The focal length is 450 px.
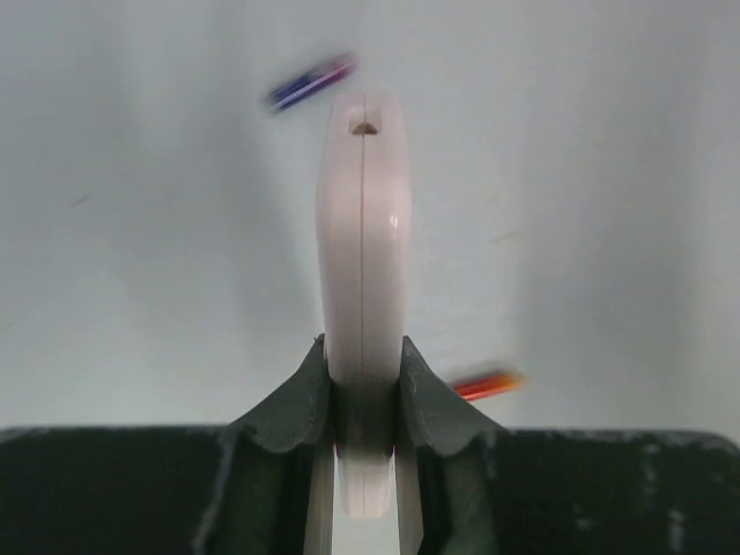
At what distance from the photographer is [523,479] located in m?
0.032

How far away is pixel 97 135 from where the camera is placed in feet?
0.698

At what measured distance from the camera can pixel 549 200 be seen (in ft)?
0.885

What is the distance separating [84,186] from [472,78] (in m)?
0.208

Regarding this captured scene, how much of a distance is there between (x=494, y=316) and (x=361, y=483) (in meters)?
0.176

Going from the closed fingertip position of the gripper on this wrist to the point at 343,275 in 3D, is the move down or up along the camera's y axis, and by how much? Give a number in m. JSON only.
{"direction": "up", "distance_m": 0.019}

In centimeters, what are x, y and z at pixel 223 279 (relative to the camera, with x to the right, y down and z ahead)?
(-7.8, -0.1, 23.5)

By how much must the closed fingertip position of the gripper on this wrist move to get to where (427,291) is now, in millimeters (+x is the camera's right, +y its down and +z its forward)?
(33, -11, 112)

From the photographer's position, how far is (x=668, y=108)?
278 mm

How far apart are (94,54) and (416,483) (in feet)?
0.786

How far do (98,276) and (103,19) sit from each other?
0.121 metres

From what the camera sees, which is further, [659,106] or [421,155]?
[659,106]

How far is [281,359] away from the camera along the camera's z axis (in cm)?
24.7

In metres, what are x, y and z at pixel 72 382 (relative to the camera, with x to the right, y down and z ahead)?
(-0.152, 0.051, 0.225)

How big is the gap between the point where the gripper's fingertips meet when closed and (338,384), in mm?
49

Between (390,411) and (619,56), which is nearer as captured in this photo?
(390,411)

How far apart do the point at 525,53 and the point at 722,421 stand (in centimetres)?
29.1

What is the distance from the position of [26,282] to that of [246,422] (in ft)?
0.647

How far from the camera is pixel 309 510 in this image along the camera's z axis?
0.212 ft

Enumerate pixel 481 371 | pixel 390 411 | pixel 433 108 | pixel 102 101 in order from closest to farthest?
1. pixel 390 411
2. pixel 102 101
3. pixel 433 108
4. pixel 481 371

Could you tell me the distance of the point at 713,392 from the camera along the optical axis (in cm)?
31.7

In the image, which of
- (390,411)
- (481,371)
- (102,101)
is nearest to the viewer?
(390,411)

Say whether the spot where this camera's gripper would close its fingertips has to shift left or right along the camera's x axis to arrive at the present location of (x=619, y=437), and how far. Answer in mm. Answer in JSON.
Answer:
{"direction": "right", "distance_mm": 21}

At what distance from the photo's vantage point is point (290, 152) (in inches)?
9.22

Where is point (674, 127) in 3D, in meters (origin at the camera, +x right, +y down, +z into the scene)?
(0.189, -0.096, 0.280)

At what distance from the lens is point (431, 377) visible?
0.109 metres

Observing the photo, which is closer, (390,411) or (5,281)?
(390,411)
